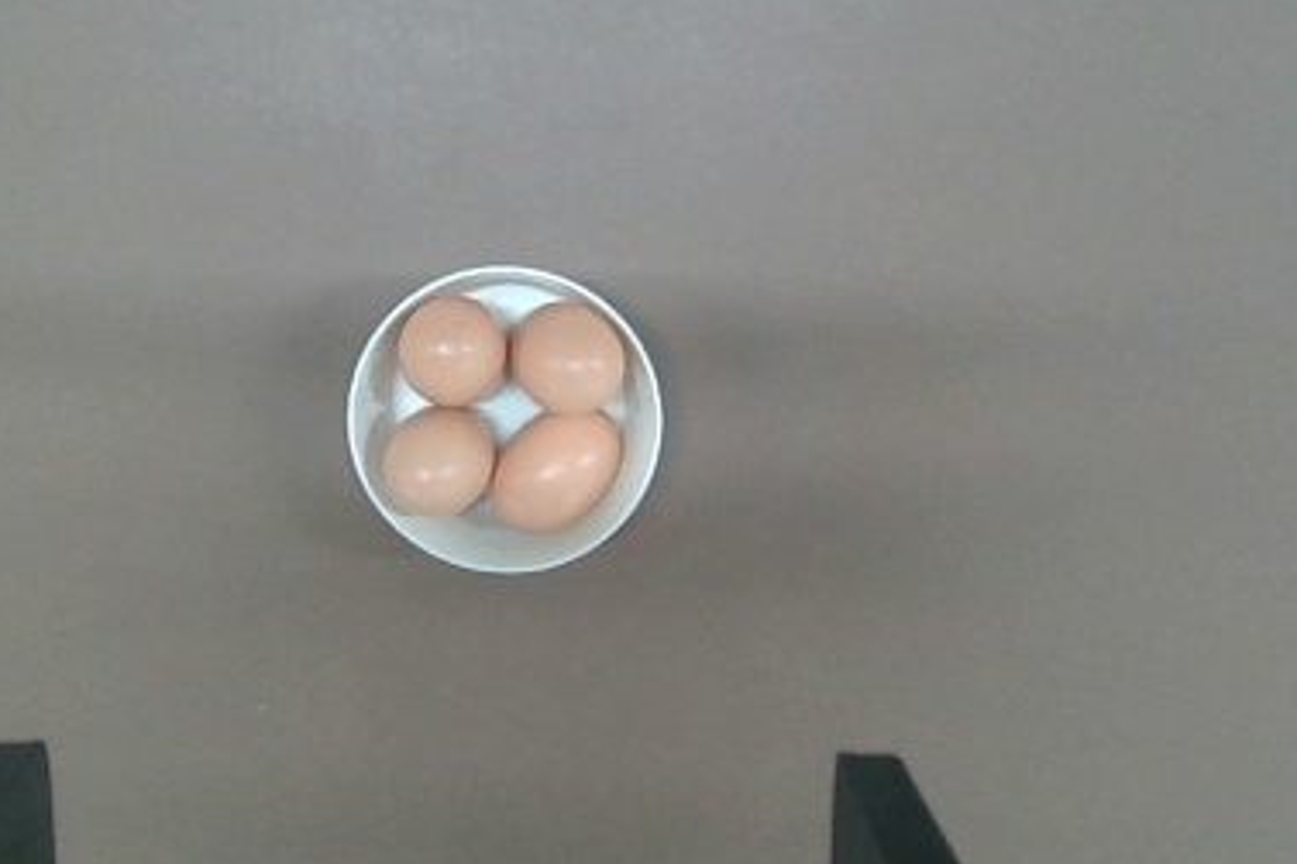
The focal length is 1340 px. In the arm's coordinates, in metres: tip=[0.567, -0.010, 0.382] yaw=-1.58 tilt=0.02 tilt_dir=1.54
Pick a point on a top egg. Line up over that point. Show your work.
Top egg: pixel (452, 345)
Going straight down, the gripper lands at: (525, 356)
Offset right in the picture ≈ -0.027 m
Offset up in the picture ≈ 0.005 m
Picture right, in the arm's axes = (cos(yaw), sin(yaw)) = (cos(-1.58), sin(-1.58)) = (-0.009, -1.000)
Picture up, in the arm's axes = (-sin(yaw), cos(yaw)) = (1.000, -0.009)
Move = offset right · picture right + offset up · picture up = -0.027 · (-0.009, -1.000) + 0.005 · (1.000, -0.009) = (0.005, 0.027) m
New position = tip + move = (0.567, -0.010) + (0.005, 0.027) = (0.572, 0.017) m
Length of the move = √(0.005² + 0.027²) = 0.027 m
Lined up to begin with (within 0.02 m)? 0.027 ≥ 0.02, so no
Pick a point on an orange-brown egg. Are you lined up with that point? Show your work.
Orange-brown egg: pixel (438, 459)
Going straight down, the gripper lands at: (525, 356)
Offset right in the picture ≈ -0.033 m
Offset up in the picture ≈ -0.037 m
Picture right, in the arm's axes = (cos(yaw), sin(yaw)) = (cos(-1.58), sin(-1.58)) = (-0.009, -1.000)
Picture up, in the arm's axes = (-sin(yaw), cos(yaw)) = (1.000, -0.009)
Move = offset right · picture right + offset up · picture up = -0.033 · (-0.009, -1.000) + (-0.037) · (1.000, -0.009) = (-0.037, 0.033) m
New position = tip + move = (0.567, -0.010) + (-0.037, 0.033) = (0.530, 0.023) m
Length of the move = √((-0.037)² + 0.033²) = 0.050 m
Lined up (within 0.02 m)? 0.050 ≥ 0.02, so no
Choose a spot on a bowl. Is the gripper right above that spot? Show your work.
Bowl: pixel (469, 538)
Going straight down, the gripper lands at: (525, 356)
Offset right in the picture ≈ -0.022 m
Offset up in the picture ≈ -0.072 m
Picture right, in the arm's axes = (cos(yaw), sin(yaw)) = (cos(-1.58), sin(-1.58)) = (-0.009, -1.000)
Picture up, in the arm's axes = (-sin(yaw), cos(yaw)) = (1.000, -0.009)
Move = offset right · picture right + offset up · picture up = -0.022 · (-0.009, -1.000) + (-0.072) · (1.000, -0.009) = (-0.072, 0.023) m
New position = tip + move = (0.567, -0.010) + (-0.072, 0.023) = (0.495, 0.013) m
Length of the move = √((-0.072)² + 0.023²) = 0.076 m
Lined up (within 0.02 m)? 0.076 ≥ 0.02, so no
